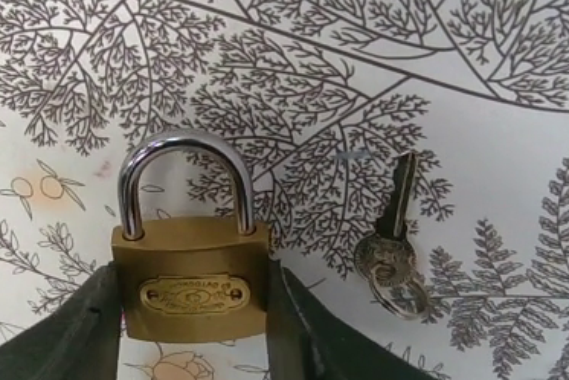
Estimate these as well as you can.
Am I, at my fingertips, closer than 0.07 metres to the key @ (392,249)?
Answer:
Yes.
